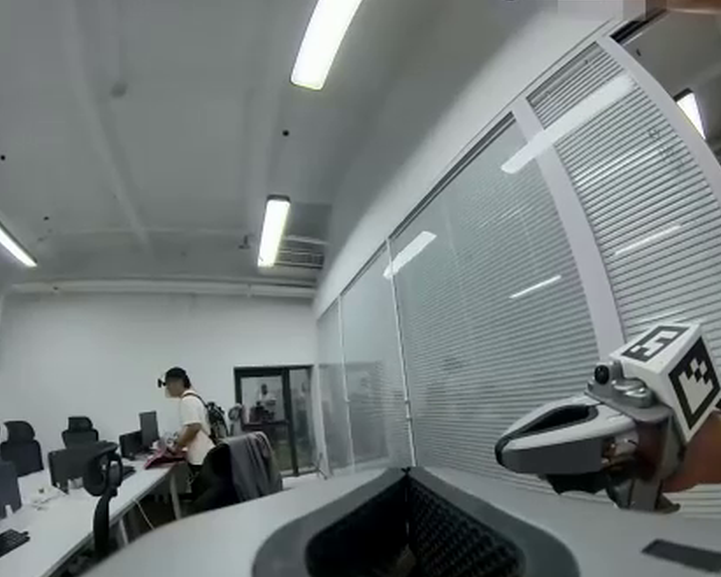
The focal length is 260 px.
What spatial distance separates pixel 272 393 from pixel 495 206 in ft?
13.640

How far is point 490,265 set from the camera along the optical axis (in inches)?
45.87

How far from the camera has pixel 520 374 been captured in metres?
0.934

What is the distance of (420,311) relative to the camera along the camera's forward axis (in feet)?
5.460

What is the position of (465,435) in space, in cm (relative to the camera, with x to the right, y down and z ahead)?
(53.8, 76.6, 116.3)

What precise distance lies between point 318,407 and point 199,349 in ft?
6.739

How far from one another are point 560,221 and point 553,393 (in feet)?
2.194

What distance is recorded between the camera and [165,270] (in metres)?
3.760

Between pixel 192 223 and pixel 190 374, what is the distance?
2147 mm

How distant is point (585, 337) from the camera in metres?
0.704

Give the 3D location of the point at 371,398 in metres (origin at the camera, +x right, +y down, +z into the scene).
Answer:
(0.077, 0.996, 2.251)

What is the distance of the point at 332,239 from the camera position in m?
3.635

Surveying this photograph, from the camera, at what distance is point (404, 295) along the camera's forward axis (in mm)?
1871

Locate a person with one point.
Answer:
(186,418)

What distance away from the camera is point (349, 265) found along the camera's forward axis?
2.904 m

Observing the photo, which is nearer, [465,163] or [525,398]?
[525,398]

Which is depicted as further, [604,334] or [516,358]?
[516,358]
